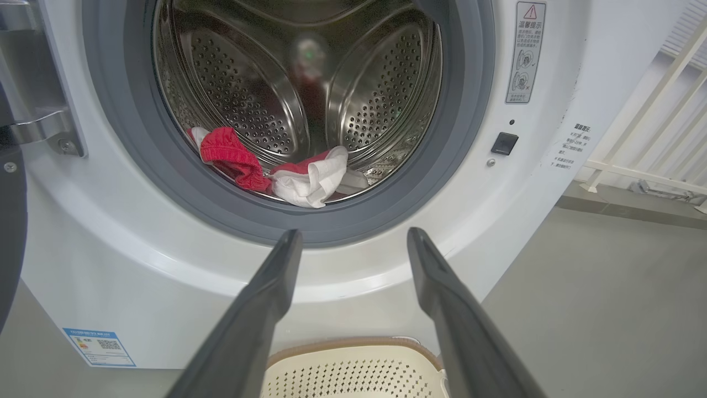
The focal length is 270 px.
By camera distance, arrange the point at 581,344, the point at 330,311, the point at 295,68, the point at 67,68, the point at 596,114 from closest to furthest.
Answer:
the point at 67,68 → the point at 596,114 → the point at 330,311 → the point at 295,68 → the point at 581,344

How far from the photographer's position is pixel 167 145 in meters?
0.247

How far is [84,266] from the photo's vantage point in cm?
26.6

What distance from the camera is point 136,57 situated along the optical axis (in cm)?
19.9

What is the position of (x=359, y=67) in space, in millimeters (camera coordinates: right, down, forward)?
(13, -238, 498)

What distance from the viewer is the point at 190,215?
0.267m

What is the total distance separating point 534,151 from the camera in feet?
0.854

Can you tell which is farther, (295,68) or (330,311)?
(295,68)

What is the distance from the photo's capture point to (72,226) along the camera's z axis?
237 millimetres

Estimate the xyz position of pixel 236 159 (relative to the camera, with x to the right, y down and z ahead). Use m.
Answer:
(-0.136, -0.040, 0.311)

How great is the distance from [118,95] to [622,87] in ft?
1.393

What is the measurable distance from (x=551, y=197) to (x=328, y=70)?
0.409 meters

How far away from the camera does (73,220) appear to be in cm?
23.3

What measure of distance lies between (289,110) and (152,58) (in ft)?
0.949

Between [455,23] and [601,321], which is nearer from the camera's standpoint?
[455,23]

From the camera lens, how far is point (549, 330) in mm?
647

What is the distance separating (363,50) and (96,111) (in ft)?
1.344

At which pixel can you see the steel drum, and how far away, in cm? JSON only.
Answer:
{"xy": [248, 88], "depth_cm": 46.8}
